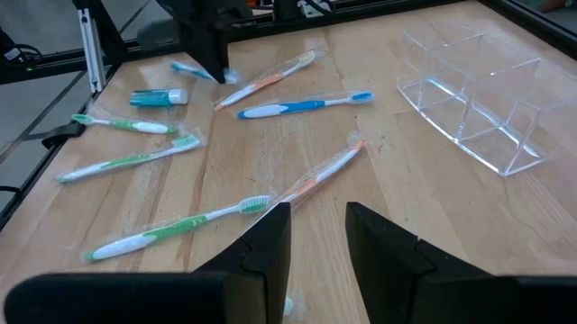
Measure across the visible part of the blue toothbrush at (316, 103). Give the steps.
Actual size ≈ 18.3 cm
Edge pixels: (238, 115), (373, 95)
Size in the image = √((373 − 238)² + (115 − 95)²) = 136 px
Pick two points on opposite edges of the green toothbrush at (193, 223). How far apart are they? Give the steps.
Actual size ≈ 18.7 cm
Edge pixels: (84, 258), (270, 199)
Size in the image = √((270 − 84)² + (258 − 199)²) = 195 px
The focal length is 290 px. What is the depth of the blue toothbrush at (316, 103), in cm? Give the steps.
Depth = focal length × actual size / size in the image = 290 × 18.3 / 136 = 39.0 cm
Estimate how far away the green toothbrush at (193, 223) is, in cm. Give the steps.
Depth = focal length × actual size / size in the image = 290 × 18.7 / 195 = 27.8 cm
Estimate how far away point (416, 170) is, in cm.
29.6
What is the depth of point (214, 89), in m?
0.470
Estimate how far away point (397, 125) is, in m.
0.346
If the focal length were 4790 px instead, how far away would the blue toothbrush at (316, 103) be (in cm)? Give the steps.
Depth = focal length × actual size / size in the image = 4790 × 18.3 / 136 = 644.5 cm
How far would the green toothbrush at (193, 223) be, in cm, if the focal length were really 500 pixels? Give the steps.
Depth = focal length × actual size / size in the image = 500 × 18.7 / 195 = 47.9 cm
